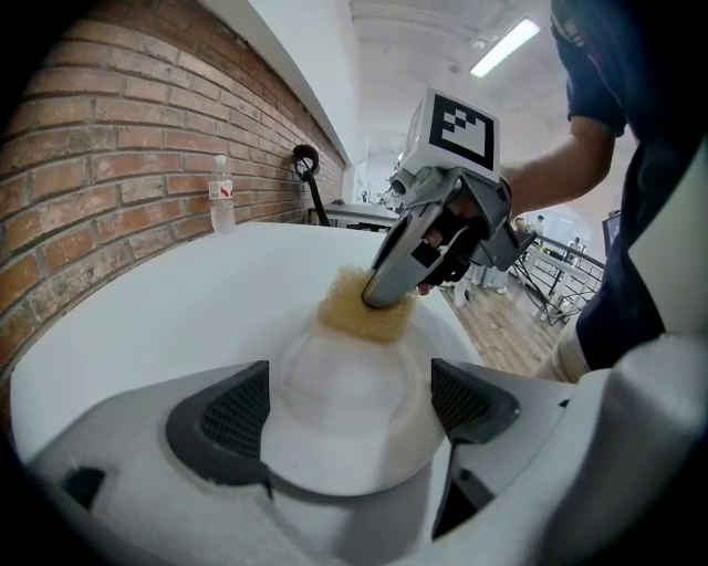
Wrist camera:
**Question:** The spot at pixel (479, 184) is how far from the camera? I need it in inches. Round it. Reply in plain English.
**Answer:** The spot at pixel (479, 184) is at a depth of 3 inches.

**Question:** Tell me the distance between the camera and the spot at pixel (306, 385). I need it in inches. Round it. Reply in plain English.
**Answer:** The camera's distance to the spot at pixel (306, 385) comes out to 4 inches.

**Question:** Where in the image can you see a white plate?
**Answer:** (349, 370)

